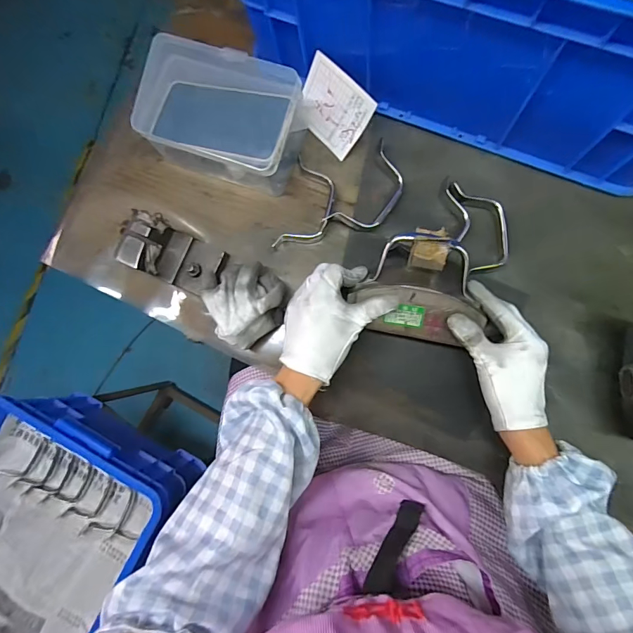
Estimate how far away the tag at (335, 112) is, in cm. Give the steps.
Opposite edges: (317, 51), (342, 161)
True size: about 13.6 cm
Size in the image = sqrt((342 - 317)^2 + (161 - 51)^2) = 113 px
Focal length: about 400 px
Depth = focal length * true size / size in the image = 400 * 13.6 / 113 = 48.1 cm
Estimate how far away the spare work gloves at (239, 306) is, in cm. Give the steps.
Opposite edges: (215, 333), (283, 282)
True size: about 9.8 cm
Size in the image = sqrt((283 - 215)^2 + (333 - 282)^2) = 85 px
Depth = focal length * true size / size in the image = 400 * 9.8 / 85 = 46.1 cm
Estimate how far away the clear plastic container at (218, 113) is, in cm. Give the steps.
Opposite edges: (138, 87), (303, 137)
True size: about 20.5 cm
Size in the image = sqrt((303 - 138)^2 + (137 - 87)^2) = 172 px
Depth = focal length * true size / size in the image = 400 * 20.5 / 172 = 47.7 cm
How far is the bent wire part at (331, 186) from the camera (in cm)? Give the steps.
Opposite edges: (272, 248), (382, 140)
True size: about 18.7 cm
Size in the image = sqrt((382 - 272)^2 + (248 - 140)^2) = 154 px
Depth = focal length * true size / size in the image = 400 * 18.7 / 154 = 48.6 cm
